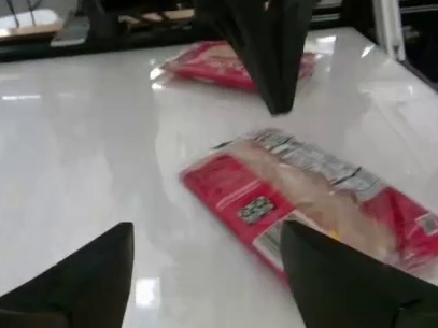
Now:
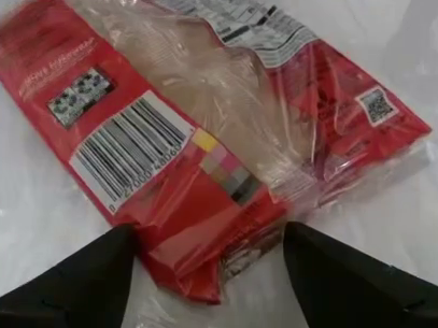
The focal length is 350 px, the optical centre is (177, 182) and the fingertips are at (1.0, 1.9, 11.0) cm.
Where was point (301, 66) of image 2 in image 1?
[382, 200]
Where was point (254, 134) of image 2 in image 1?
[360, 234]
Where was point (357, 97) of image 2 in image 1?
[417, 218]
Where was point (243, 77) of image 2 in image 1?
[348, 205]
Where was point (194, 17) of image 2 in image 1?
[314, 171]
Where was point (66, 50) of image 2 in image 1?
[242, 185]
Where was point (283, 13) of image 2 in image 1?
[366, 170]
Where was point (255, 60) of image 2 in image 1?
[353, 196]
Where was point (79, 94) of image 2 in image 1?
[255, 208]
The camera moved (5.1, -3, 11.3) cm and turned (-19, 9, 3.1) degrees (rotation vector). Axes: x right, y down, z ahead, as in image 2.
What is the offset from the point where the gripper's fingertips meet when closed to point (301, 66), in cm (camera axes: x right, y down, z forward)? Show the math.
In image 1: (382, 200)
Lens distortion: small, but the point shifts too little to triangulate reliably
Depth by eye ~ 12.5 cm
Right of the camera = (x - centre x) * depth / focal length = (301 - 177) * 12.5 / 350 = 4.4 cm
Down from the camera = (y - centre y) * depth / focal length = (66 - 182) * 12.5 / 350 = -4.1 cm
From the fingertips = (right, down, depth) - fingertips = (4.4, -4.1, 12.5) - (1.0, 1.9, 11.0) = (3.4, -6.0, 1.5) cm
Would the fingertips close on that exact spot? no
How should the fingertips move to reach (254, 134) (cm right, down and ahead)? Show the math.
In image 1: (360, 234)
Lens distortion: small
With the camera's turn undone = (360, 234) rotated by (19, -9, -3.1) degrees = (295, 109)
Parallax in x = 295 - 254 = 41 px
Pixels from centre = 295 - 177 = 118 px
Depth = (focal length * move right - pixels from centre * move ahead) / parallax = (350 * 5.1 - 118 * 11.3) / 41 = (1785 - 1333.4) / 41 = 451.6 / 41 = 11.0 cm
Right of the camera = (x - centre x) * depth / focal length = (254 - 177) * 11.0 / 350 = 2.4 cm
Down from the camera = (y - centre y) * depth / focal length = (134 - 182) * 11.0 / 350 = -1.5 cm
From the fingertips = (right, down, depth) - fingertips = (2.4, -1.5, 11.0) - (1.0, 1.9, 11.0) = (1.4, -3.4, 0.0) cm
Would the fingertips close on that exact spot? no
